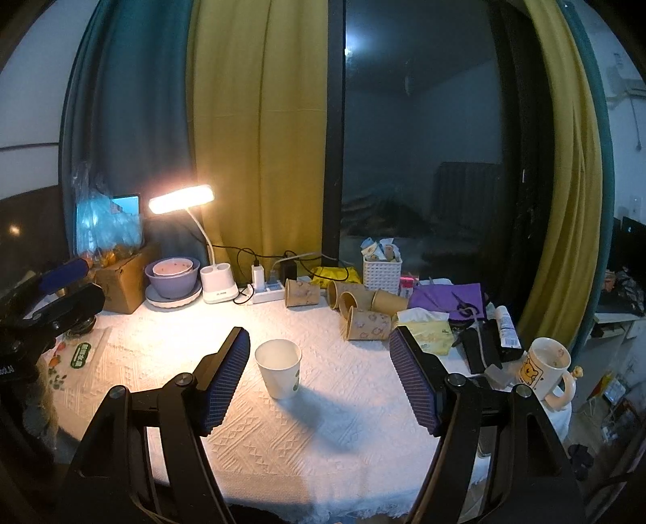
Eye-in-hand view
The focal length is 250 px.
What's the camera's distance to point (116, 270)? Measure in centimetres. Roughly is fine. It's roughly 45 centimetres from the lens.
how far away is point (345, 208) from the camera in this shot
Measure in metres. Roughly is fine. Point (345, 208) sits about 0.75 metres away.
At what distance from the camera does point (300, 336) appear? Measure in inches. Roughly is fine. The camera is 21 inches from point (300, 336).
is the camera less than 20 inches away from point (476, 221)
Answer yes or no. No.
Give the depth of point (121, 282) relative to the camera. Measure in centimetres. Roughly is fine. That's 47 centimetres.
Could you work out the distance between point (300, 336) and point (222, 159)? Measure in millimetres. 479 millimetres or so.
